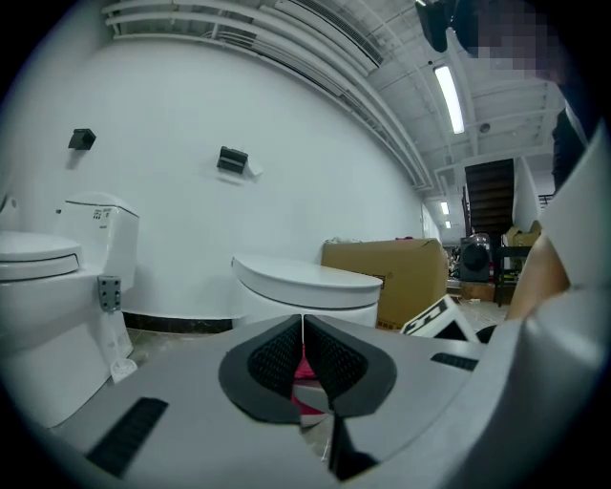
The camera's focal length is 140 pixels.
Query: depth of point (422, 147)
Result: around 2030 millimeters
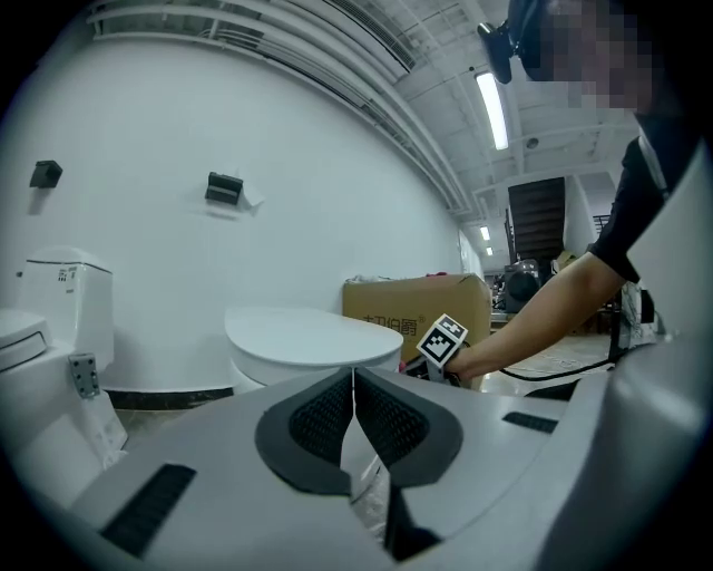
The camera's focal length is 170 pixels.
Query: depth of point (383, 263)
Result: around 1460 millimeters
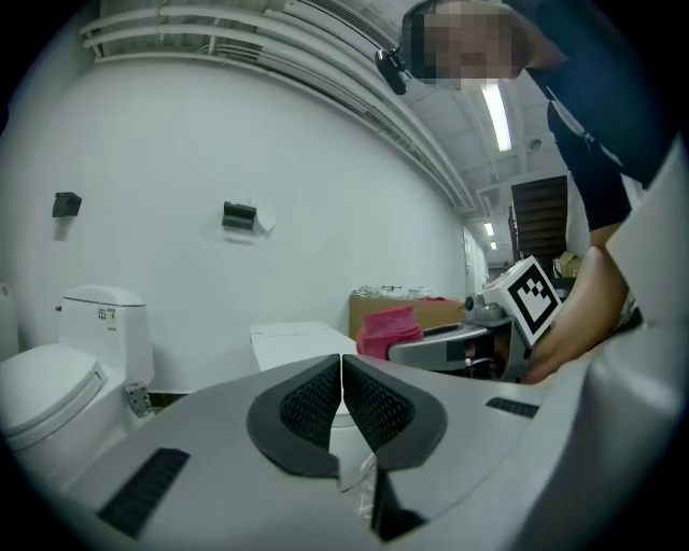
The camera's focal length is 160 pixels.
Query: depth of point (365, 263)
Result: around 1308 millimeters
